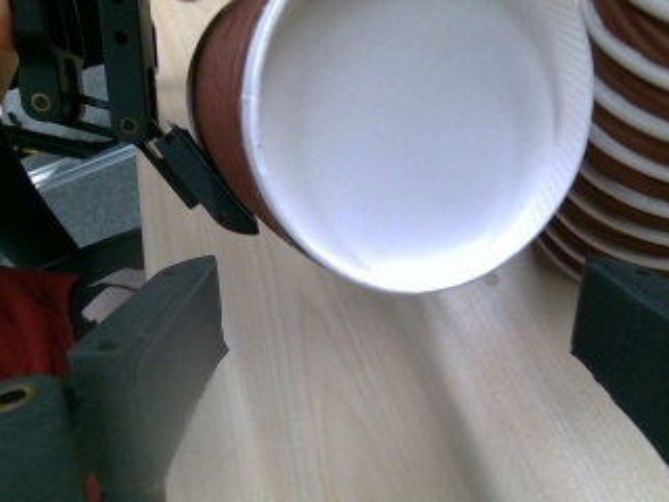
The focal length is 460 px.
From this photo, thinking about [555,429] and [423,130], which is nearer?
[423,130]

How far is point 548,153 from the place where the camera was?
2.70 inches

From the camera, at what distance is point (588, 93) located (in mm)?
66

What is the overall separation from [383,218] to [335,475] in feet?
0.427

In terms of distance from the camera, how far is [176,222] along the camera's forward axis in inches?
9.55

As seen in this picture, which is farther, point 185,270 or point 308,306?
point 308,306

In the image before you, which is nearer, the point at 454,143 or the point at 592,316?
the point at 454,143

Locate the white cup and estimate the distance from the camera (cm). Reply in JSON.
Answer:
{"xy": [406, 134], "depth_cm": 6.6}

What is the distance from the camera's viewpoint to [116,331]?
0.080m

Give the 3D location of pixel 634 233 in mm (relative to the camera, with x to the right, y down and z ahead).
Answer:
(99, -6, 144)

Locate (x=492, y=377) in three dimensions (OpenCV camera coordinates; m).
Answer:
(0.060, 0.048, 0.170)

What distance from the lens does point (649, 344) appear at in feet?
0.284

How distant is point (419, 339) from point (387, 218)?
0.126 metres

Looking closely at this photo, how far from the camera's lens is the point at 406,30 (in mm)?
62

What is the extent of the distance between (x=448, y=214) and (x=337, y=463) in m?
0.129

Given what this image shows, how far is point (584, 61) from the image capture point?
2.56 inches

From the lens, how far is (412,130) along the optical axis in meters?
0.066

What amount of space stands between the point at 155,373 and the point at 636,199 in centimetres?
13.9
